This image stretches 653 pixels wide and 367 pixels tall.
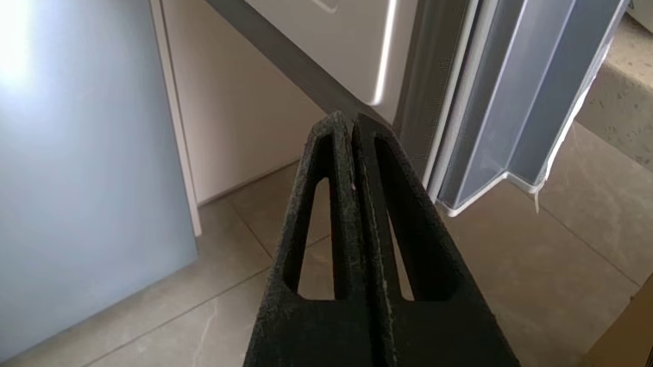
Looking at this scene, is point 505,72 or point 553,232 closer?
point 505,72

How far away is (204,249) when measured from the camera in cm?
114.7

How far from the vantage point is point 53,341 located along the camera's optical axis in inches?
39.67

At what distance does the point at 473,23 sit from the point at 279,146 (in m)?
0.963

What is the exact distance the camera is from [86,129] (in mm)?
759

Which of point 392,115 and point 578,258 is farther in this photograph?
point 578,258

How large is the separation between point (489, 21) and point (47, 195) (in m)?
0.752

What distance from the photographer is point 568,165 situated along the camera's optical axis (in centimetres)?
132.4

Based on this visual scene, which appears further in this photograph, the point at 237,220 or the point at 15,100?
the point at 237,220

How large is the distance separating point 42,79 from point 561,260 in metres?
1.003

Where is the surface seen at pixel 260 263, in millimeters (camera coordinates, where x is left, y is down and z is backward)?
(135, 158, -1131)

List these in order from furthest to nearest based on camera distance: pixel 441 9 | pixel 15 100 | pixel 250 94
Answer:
pixel 250 94 > pixel 15 100 > pixel 441 9

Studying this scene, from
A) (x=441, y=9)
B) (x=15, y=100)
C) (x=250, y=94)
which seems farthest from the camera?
(x=250, y=94)

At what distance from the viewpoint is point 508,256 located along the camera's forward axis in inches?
45.85

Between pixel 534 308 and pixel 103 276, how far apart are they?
2.610 ft

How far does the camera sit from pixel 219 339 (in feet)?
3.369

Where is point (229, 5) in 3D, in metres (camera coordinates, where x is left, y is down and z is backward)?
(0.062, -0.113, -0.345)

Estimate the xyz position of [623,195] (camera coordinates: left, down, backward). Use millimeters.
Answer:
(-657, 26, -1266)

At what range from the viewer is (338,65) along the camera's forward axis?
0.890ft

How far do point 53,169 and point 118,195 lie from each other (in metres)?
0.123

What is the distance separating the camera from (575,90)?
0.778 feet

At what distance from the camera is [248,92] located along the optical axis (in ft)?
3.259

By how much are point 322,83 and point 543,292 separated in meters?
0.959
